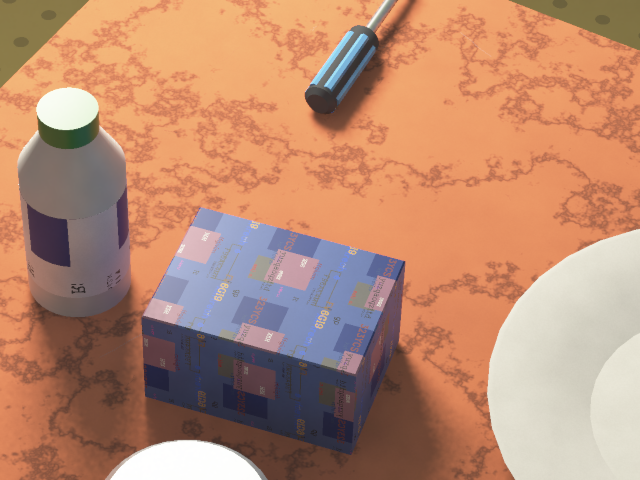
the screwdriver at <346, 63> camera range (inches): 49.6
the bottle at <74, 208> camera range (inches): 43.0
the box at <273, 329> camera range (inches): 42.0
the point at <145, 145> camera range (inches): 48.8
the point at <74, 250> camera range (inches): 43.8
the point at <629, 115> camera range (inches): 49.9
